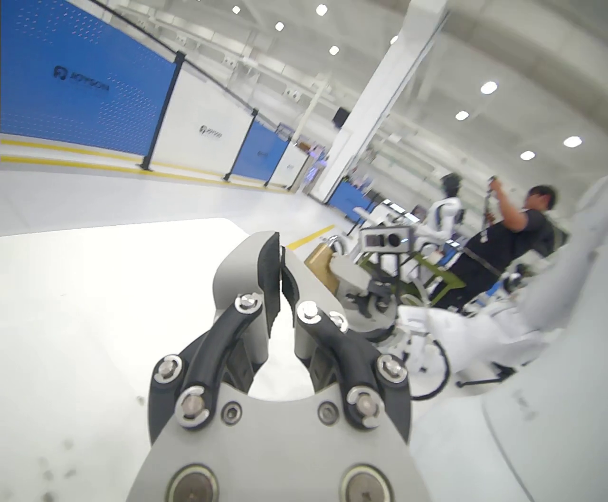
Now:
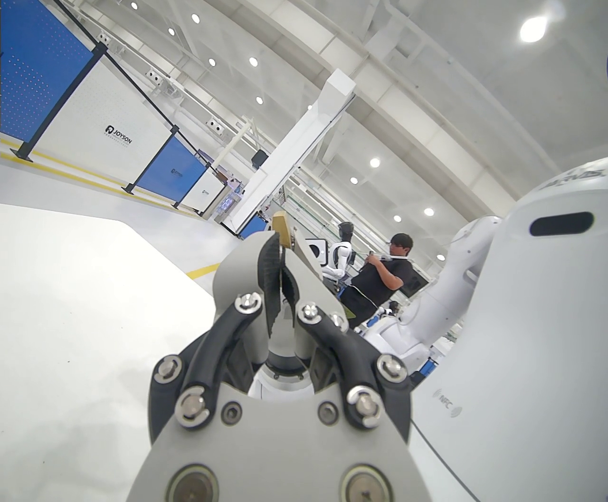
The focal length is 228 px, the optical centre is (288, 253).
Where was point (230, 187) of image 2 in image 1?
[313, 156]
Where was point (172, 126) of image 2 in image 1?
[252, 110]
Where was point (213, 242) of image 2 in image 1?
[302, 215]
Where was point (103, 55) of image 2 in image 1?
[183, 62]
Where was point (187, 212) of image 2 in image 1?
[276, 189]
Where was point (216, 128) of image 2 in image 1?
[293, 96]
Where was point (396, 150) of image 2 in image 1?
[517, 66]
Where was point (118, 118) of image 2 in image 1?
[207, 116]
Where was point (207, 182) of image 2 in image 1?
[291, 156]
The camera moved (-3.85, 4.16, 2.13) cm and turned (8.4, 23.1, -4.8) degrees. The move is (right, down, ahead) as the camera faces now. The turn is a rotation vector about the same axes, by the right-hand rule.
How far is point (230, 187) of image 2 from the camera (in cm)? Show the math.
In image 1: (313, 156)
Lens distortion: small
Corrected for the turn = (313, 156) rotated by (-8.4, -23.1, 4.8) degrees = (227, 190)
Shift in x = 227 - 230 = -3 px, too small to triangulate
Depth by eye: about 577.8 cm
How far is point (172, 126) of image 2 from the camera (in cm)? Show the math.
In image 1: (252, 110)
Lens distortion: small
Corrected for the turn = (252, 110) rotated by (-8.4, -23.1, 4.8) degrees = (166, 130)
Shift in x = 166 - 172 = -6 px, too small to triangulate
Depth by eye: about 301.5 cm
